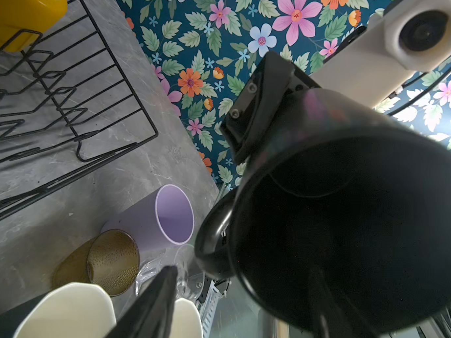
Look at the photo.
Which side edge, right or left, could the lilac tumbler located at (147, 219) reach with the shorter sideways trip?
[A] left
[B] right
[A]
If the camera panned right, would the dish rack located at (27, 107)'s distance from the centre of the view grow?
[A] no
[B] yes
[B]
